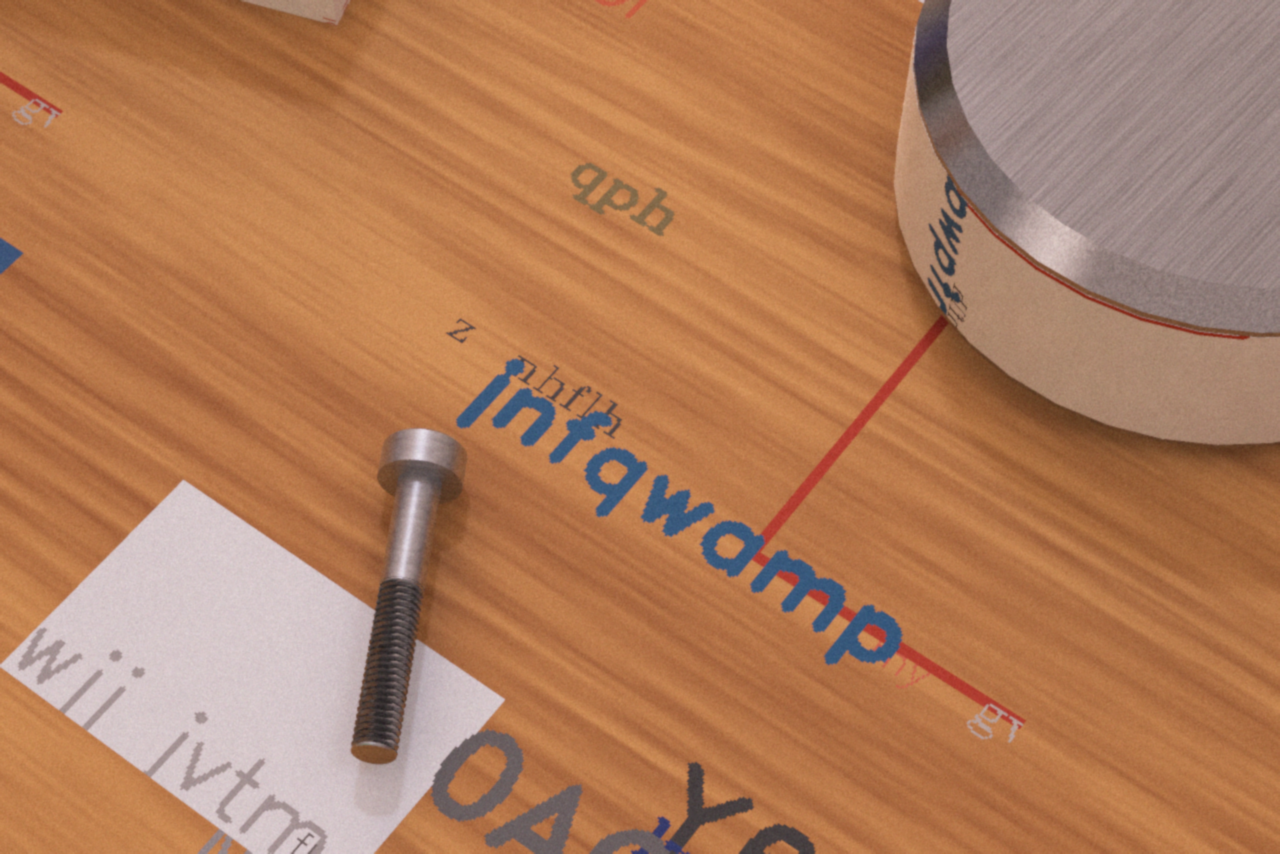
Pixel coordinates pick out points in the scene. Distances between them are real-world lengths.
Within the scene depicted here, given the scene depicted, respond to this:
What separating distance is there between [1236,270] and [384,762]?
0.403 feet

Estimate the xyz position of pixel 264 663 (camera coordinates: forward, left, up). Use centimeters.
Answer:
(31.7, 4.8, -3.0)

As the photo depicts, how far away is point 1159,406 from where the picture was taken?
32.5cm

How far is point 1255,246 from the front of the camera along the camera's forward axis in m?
0.311

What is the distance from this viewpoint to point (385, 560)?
0.317 meters

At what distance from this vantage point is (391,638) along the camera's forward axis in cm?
30.9

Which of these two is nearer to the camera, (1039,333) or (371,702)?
(371,702)

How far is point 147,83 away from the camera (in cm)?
36.9

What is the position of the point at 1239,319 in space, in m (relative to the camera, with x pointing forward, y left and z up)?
(0.308, -0.075, 0.013)

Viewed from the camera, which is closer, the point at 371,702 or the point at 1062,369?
the point at 371,702

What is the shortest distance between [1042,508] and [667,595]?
0.172 ft

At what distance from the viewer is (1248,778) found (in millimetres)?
309

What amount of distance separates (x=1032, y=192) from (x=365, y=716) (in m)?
0.107

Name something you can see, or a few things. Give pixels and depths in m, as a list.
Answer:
- bolt (418,494): 0.321 m

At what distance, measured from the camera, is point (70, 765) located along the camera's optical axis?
0.309 meters

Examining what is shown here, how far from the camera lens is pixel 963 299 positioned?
335 millimetres
